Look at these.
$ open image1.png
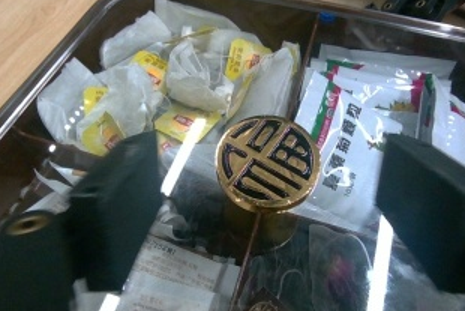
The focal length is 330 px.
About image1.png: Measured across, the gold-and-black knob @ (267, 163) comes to 1.3 inches.
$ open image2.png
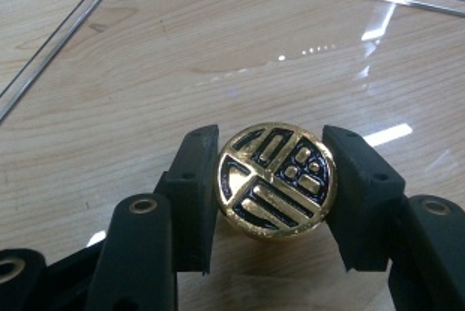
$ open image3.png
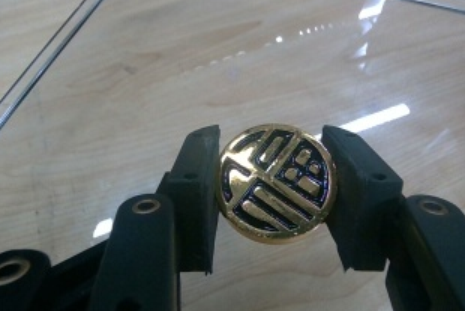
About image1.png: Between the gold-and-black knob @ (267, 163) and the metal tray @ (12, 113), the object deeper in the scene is the metal tray.
